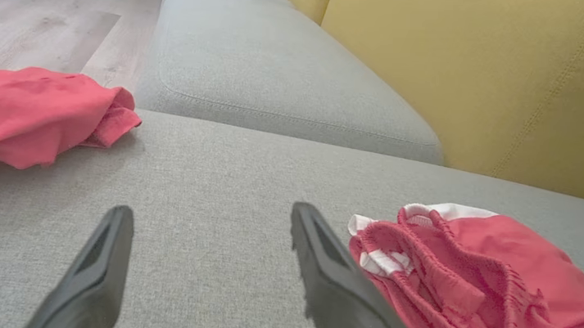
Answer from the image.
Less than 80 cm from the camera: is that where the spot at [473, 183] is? yes
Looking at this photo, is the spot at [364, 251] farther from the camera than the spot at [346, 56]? no
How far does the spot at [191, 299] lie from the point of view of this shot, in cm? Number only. 22.9
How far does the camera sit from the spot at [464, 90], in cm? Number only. 84.4
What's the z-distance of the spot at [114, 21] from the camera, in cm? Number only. 205.5
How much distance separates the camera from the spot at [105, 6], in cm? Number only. 227.0
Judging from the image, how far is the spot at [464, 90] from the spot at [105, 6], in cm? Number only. 218.1
